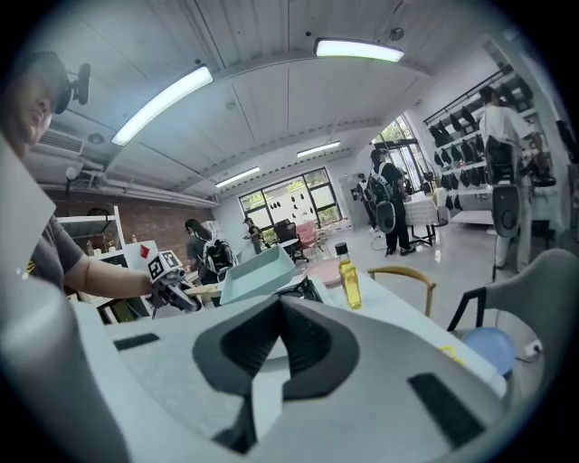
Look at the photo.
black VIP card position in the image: No black VIP card visible.
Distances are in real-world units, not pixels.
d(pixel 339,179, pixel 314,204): 1.31 m.
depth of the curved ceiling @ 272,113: 1.98 m.
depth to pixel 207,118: 1.55 m.
